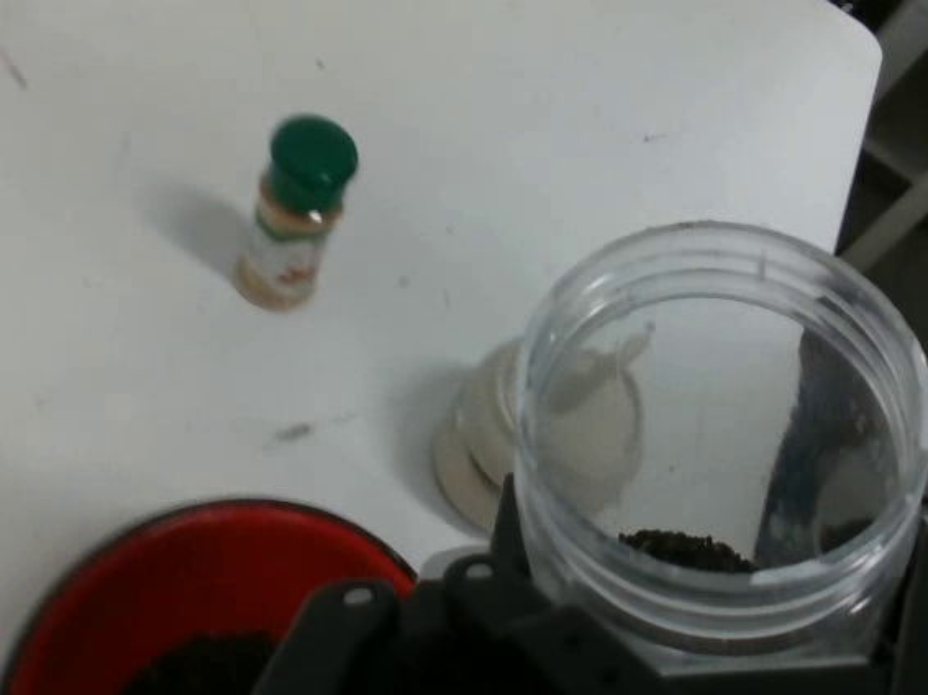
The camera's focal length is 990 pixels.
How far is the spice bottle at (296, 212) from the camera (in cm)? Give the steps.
Physical size ~ 3.3 cm
Edge pixels: (257, 202), (334, 223)
Size in pixels = sqrt((334 - 257)**2 + (223 - 202)**2) = 80 px
Distance from the camera = focal length * physical size / size in pixels = 990 * 3.3 / 80 = 40.8 cm
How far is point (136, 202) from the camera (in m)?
0.477
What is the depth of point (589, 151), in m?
0.616
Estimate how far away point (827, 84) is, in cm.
74.9
